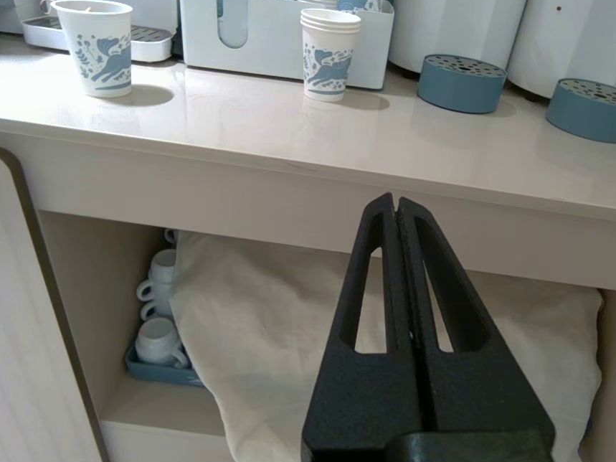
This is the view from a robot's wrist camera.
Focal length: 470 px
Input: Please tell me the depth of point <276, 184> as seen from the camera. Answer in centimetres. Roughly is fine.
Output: It's roughly 48 cm from the lens.
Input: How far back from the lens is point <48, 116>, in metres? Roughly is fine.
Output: 0.49 m.
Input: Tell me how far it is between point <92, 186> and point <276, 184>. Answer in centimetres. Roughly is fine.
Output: Approximately 19 cm.
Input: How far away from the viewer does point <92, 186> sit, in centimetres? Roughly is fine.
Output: About 51 cm.
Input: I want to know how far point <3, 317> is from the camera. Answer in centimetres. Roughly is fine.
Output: It's 63 cm away.
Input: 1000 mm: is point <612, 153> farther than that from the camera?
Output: Nope.
